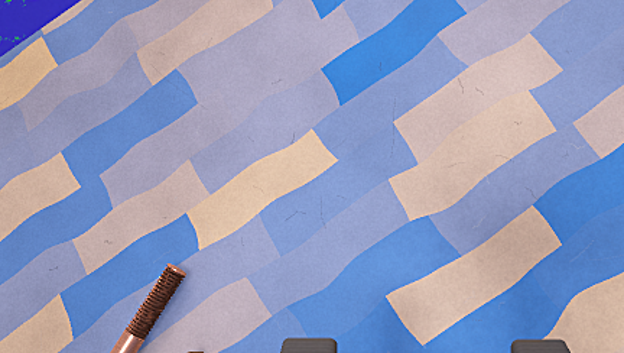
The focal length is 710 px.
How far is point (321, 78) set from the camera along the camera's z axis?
10.35 inches

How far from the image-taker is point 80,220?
27.7cm

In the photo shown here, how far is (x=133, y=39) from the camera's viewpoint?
29.1 cm

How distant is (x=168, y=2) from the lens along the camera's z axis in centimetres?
29.1

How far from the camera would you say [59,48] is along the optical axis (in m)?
0.301

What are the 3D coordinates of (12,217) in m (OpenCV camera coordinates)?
(-0.117, 0.016, 0.286)

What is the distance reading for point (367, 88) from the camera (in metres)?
0.257

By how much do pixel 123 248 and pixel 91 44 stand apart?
0.088 meters

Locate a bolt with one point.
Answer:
[129,342]

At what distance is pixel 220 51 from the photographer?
0.913 ft

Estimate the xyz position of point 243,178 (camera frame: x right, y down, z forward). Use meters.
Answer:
(-0.025, 0.001, 0.262)

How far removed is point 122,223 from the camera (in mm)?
271
